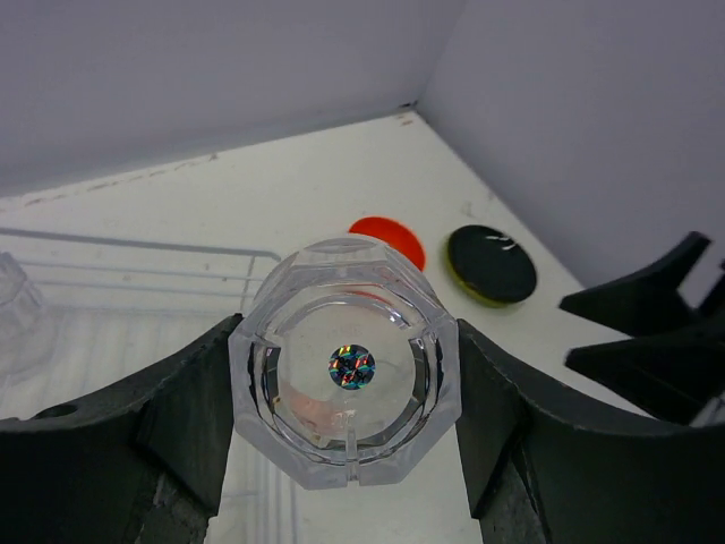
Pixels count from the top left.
> What distance separates the held tumbler near (346, 368) from the plate near (492, 262) in millimeters? Format: JSON
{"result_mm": 607}
> Not the length, the width: how wide is the held tumbler near (346, 368) in millimeters? Format: JSON
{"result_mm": 63}
> Would you say the rack tumbler near (17, 317) or the plate is farther from the camera? Format: JSON
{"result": "plate"}
